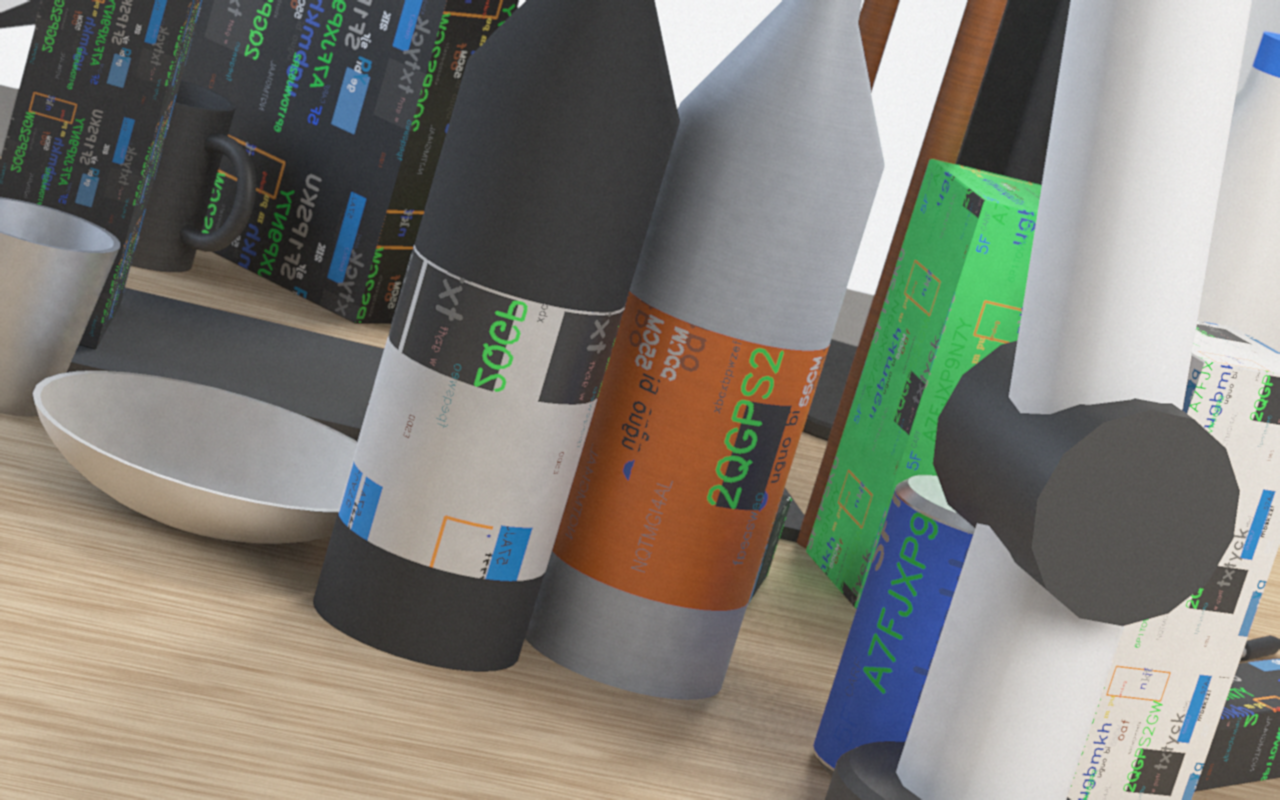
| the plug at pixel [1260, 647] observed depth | 2.00 m |
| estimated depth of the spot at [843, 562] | 1.91 m |
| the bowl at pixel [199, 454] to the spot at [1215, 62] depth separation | 0.34 m |
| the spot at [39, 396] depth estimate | 1.71 m |
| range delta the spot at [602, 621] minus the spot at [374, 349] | -0.40 m |
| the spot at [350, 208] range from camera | 2.13 m |
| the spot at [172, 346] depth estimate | 1.95 m |
